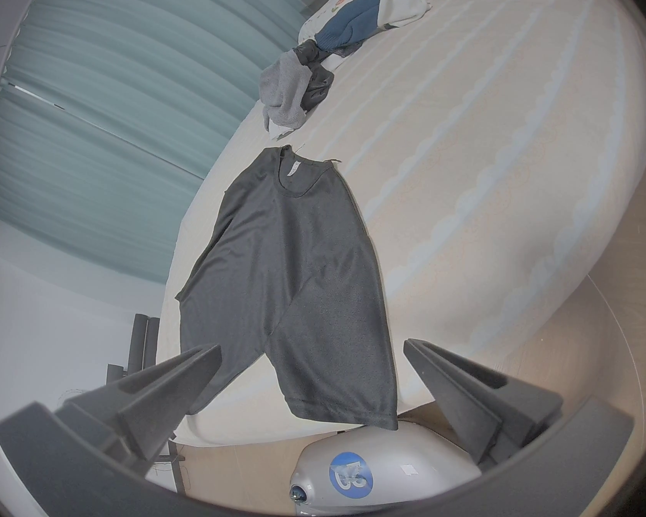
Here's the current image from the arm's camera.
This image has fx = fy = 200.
<question>quick check: pixel (248,240) or pixel (261,421) closer to cam? Reply in plain English.</question>
<answer>Pixel (261,421), by the look of it.</answer>
<question>please estimate depth for pixel (434,212)
Report lengths in millimetres. No need to be exact. Reply in plain English.</question>
<answer>That's 156 millimetres.</answer>
<question>Where along the depth axis is pixel (197,146), counting from the camera, in millimetres? No need to be exact. Reply in plain English.</question>
<answer>About 1228 millimetres.</answer>
<question>Could you estimate how far pixel (204,117) is from the camera, in millimetres? No need to be exact. Reply in plain English.</question>
<answer>Approximately 1104 millimetres.</answer>
